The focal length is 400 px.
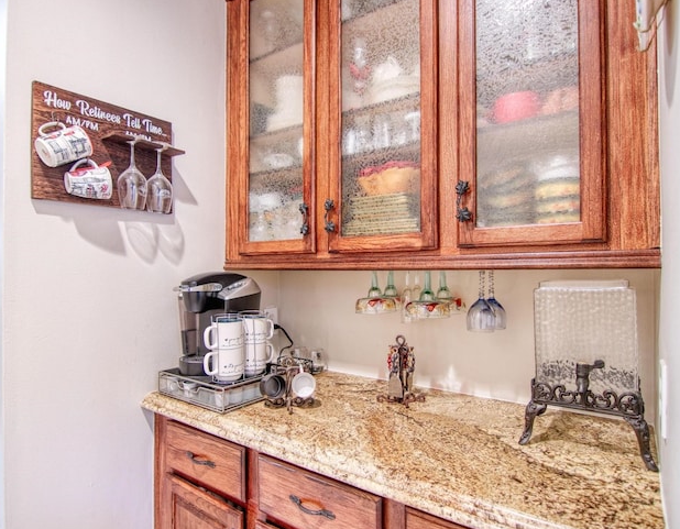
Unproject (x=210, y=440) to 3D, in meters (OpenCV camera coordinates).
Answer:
(-0.40, 0.55, 1.23)

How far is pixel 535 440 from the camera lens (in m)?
1.03

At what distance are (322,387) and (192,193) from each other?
920 millimetres

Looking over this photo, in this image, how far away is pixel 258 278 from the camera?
6.05 feet

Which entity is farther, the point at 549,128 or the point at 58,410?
the point at 58,410

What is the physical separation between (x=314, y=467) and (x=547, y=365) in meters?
0.66

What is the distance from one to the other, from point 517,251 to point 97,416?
1.38 m

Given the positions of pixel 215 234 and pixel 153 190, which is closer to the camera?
pixel 153 190

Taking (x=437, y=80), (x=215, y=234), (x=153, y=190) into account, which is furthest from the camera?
(x=215, y=234)

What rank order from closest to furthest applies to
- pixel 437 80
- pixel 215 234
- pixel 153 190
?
pixel 437 80, pixel 153 190, pixel 215 234

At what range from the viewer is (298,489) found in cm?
102

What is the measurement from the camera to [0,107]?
1.13 m

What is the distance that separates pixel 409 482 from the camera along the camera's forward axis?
2.76 ft

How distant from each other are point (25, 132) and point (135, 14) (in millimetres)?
600

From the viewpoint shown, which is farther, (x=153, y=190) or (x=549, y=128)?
(x=153, y=190)

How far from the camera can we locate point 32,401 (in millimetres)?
1146

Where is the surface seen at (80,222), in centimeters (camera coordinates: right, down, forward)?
(-82, -13, 126)

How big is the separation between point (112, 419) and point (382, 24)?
156 centimetres

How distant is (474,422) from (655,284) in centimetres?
64

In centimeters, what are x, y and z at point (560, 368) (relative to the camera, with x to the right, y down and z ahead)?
(58, 27, 104)

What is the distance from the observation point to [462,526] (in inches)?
30.9

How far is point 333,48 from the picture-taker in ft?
4.44

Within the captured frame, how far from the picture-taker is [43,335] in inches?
46.1
